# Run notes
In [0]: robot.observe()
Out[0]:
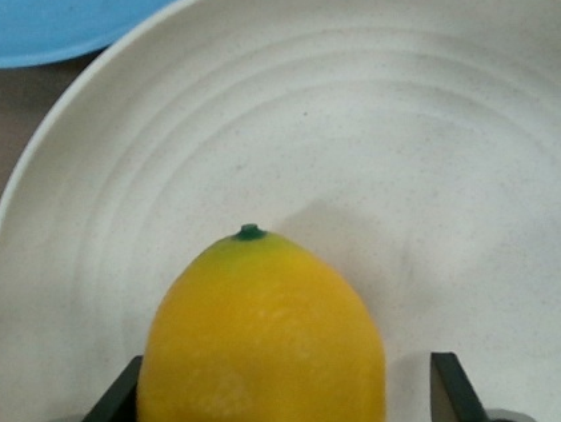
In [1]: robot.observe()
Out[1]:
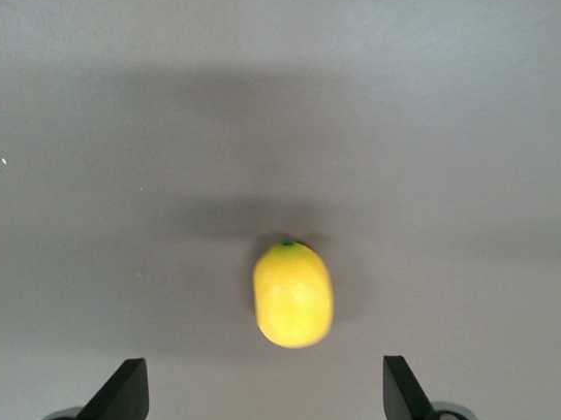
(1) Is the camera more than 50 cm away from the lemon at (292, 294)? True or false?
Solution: False.
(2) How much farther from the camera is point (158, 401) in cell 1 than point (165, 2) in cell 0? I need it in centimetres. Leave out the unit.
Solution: 28.7
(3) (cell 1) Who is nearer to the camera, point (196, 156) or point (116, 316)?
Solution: point (196, 156)
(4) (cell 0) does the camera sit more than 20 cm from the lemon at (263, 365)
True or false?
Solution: False.
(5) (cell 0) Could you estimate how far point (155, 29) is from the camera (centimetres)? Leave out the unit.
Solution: 12.9
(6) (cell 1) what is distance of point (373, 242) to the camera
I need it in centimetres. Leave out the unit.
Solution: 33.6
